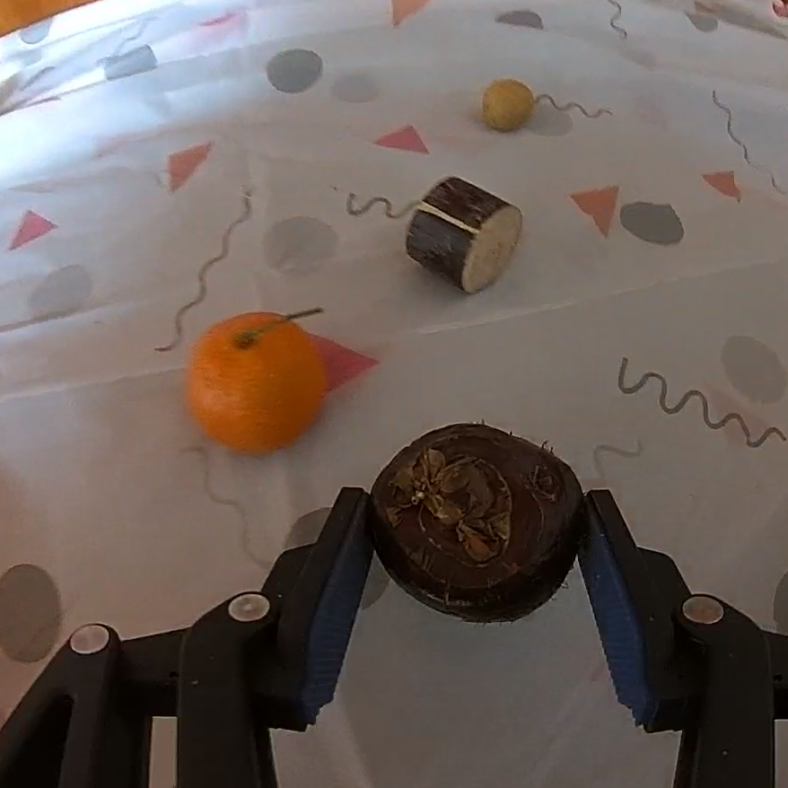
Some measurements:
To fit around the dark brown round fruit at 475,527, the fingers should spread 0.043 m.
